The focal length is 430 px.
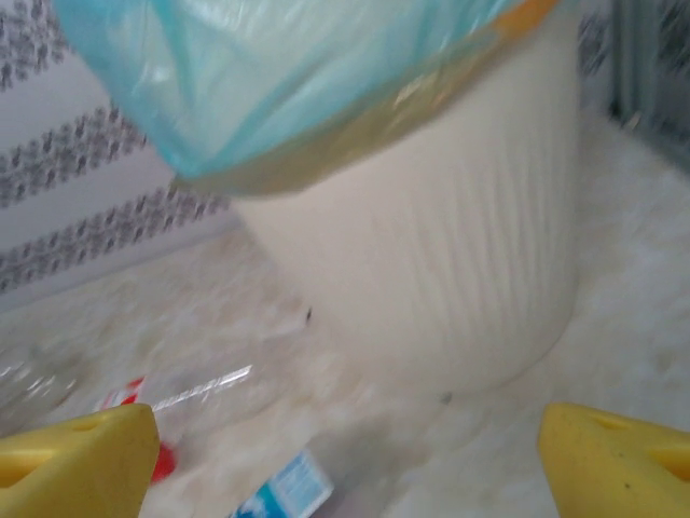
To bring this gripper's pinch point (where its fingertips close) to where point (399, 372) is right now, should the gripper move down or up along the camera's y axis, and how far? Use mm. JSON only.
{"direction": "down", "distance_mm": 44}

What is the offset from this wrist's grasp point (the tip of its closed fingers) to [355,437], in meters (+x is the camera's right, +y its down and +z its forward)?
(0.007, 0.100, 0.235)

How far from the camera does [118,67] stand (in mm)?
189

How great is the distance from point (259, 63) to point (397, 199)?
83 mm

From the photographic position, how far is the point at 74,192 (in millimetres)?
647

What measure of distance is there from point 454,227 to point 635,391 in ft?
0.597

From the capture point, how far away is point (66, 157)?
61.2 cm

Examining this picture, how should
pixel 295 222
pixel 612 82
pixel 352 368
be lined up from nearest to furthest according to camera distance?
pixel 295 222 → pixel 352 368 → pixel 612 82

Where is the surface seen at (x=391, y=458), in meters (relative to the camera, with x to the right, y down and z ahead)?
(0.034, 0.141, 0.305)

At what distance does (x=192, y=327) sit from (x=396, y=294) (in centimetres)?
36.0

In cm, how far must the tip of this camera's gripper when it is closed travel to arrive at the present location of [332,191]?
12.4

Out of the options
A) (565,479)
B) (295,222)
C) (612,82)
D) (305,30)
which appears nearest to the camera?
(565,479)

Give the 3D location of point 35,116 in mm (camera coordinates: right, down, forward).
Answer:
(-426, -203, 576)

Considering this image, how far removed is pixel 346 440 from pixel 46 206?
0.620 meters

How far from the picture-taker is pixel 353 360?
35.6 centimetres

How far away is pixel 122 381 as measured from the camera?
1.626 feet

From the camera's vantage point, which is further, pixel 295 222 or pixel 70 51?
pixel 70 51

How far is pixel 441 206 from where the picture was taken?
0.668 feet

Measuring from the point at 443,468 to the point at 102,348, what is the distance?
1.591 ft

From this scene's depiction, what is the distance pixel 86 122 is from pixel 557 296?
2.042ft

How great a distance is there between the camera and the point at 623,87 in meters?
0.532

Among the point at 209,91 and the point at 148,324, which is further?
the point at 148,324

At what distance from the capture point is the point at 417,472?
29.1cm

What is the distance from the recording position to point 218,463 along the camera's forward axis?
14.12 inches

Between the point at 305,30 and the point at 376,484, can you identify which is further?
the point at 376,484

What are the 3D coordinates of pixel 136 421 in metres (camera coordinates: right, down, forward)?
(-0.042, 0.032, 0.085)

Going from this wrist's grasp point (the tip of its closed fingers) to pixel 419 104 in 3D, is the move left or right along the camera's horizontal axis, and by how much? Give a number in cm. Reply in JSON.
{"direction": "right", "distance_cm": 2.9}
